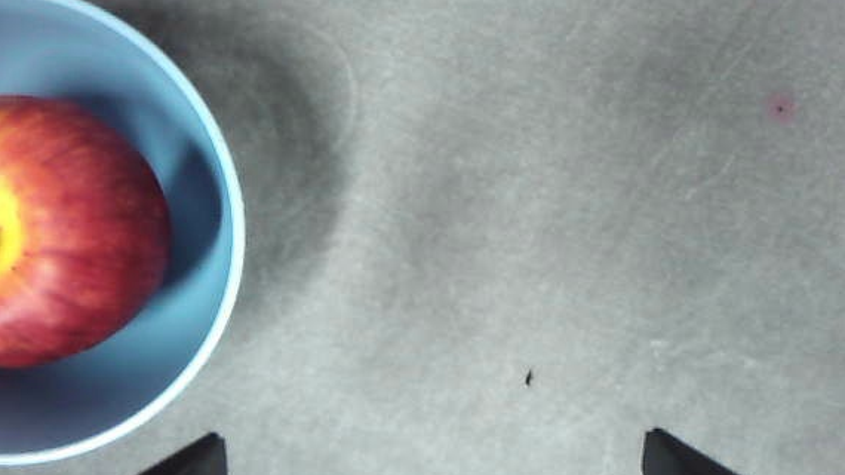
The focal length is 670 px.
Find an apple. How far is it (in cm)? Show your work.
Location: (60, 208)
Endpoints: (60, 100), (60, 358)
Size in pixels = 358 - 100 = 258 px
Actual size ~ 6.6 cm
Depth = focal length * actual size / size in pixels = 670 * 6.6 / 258 = 17.1 cm
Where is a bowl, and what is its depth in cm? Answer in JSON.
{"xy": [33, 40], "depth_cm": 18.8}
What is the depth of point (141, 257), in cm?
17.7
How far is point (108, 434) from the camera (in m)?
0.171
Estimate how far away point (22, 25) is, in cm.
18.0
